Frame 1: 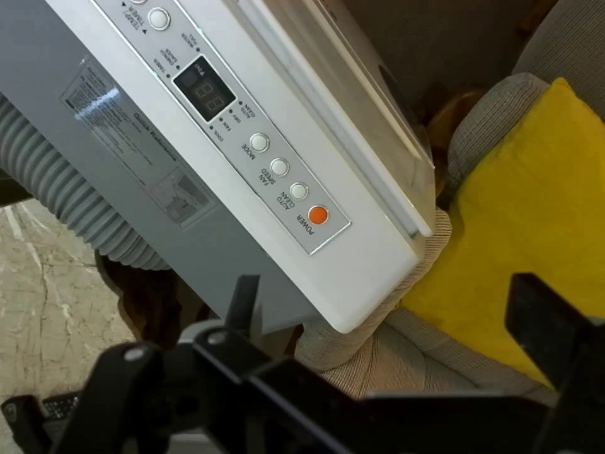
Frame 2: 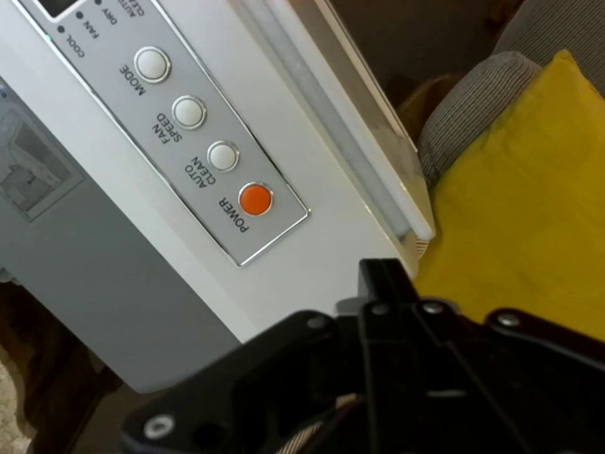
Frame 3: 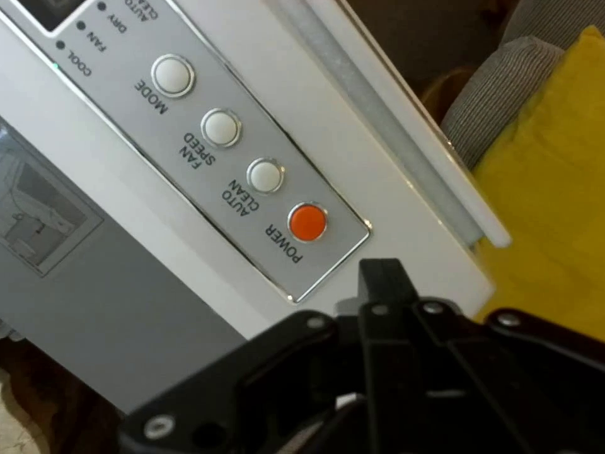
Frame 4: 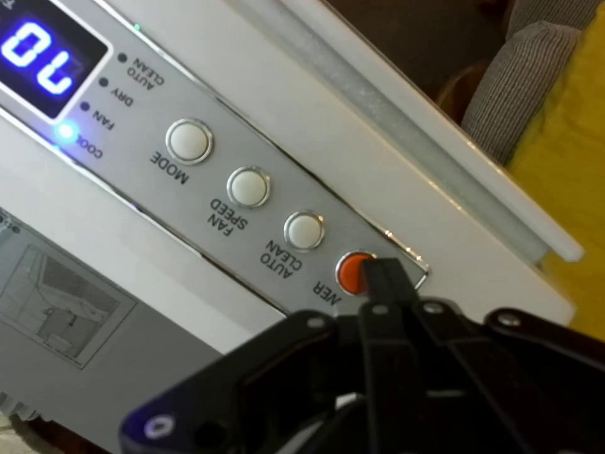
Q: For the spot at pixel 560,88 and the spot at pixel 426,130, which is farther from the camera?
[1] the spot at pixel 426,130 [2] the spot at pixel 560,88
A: 2
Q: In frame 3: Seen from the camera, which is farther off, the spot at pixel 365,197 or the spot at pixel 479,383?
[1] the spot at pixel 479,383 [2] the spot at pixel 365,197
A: 2
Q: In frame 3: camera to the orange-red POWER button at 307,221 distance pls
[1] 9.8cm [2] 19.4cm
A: 2
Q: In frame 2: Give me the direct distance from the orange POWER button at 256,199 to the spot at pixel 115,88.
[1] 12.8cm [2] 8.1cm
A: 2
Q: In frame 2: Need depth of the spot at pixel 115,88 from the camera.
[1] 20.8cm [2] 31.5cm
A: 1
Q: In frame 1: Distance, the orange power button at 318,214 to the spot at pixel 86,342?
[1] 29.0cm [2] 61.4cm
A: 2
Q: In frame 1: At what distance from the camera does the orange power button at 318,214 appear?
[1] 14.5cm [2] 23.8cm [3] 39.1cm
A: 3
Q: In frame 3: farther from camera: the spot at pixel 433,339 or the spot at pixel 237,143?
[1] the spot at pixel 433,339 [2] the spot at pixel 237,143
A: 2
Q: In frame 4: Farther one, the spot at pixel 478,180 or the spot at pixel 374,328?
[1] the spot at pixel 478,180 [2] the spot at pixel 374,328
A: 1
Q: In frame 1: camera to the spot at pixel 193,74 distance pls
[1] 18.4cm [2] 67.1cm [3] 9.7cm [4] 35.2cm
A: 4
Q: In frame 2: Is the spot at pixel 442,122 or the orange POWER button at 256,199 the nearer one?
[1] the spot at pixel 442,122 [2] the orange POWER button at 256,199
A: 2
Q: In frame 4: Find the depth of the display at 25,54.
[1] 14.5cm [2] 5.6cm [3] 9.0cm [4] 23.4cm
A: 1
